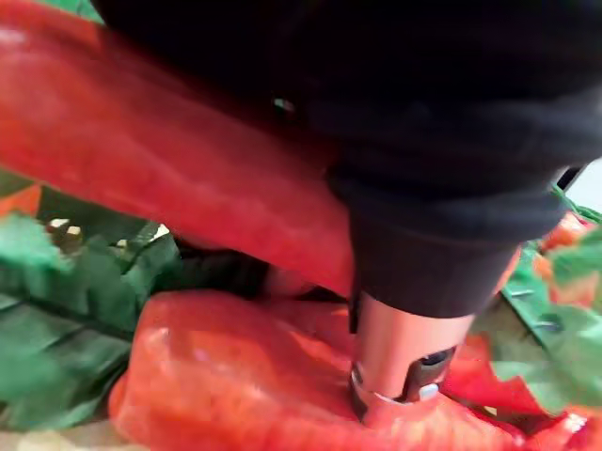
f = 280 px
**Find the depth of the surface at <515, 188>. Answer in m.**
Approximately 0.047m.

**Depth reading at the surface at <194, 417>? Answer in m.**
Somewhere near 0.067m.

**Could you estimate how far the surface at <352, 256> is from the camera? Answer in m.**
I'd say 0.062m.

